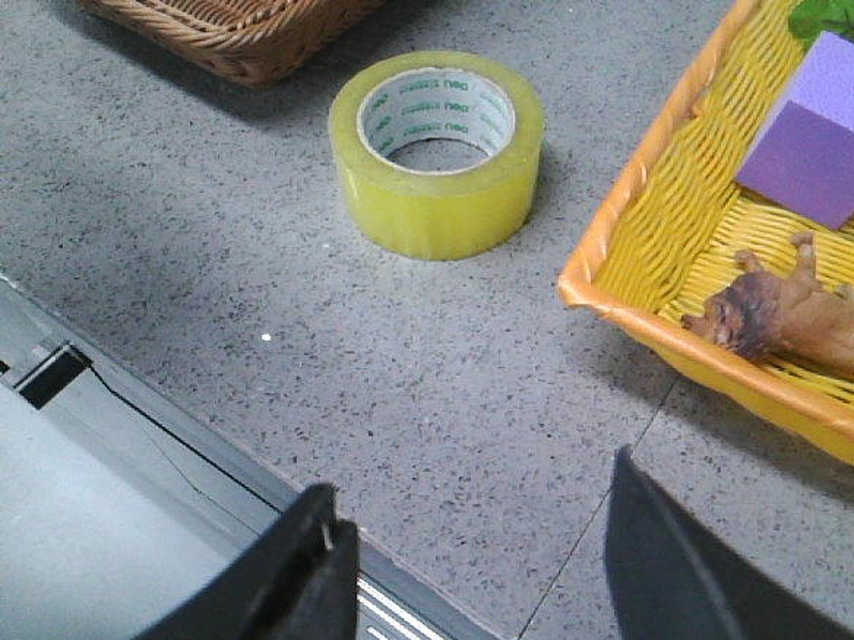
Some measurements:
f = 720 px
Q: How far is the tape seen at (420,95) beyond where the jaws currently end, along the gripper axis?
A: Along the tool axis, the tape sits beyond the tool tip by 32.7 centimeters.
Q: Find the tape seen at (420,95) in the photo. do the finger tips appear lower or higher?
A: In the photo, the finger tips appear lower than the tape seen at (420,95).
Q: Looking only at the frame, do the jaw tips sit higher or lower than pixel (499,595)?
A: In the frame, the jaw tips appear higher than pixel (499,595).
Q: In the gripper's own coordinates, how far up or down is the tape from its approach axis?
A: Aligning the fingers with the tape, as seen in the wrist camera, takes a vertical move of 5.4 centimeters up.
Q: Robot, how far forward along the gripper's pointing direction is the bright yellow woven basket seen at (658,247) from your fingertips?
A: The forward offset of the bright yellow woven basket seen at (658,247) from the gripper's fingertips along the tool axis is 23.3 centimeters.
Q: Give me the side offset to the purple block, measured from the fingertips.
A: I need to move sideways to line up with the purple block, and the move is 17.0 centimeters to the right.
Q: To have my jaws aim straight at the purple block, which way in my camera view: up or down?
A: To line up on the purple block, the camera view shows the gripper should go up.
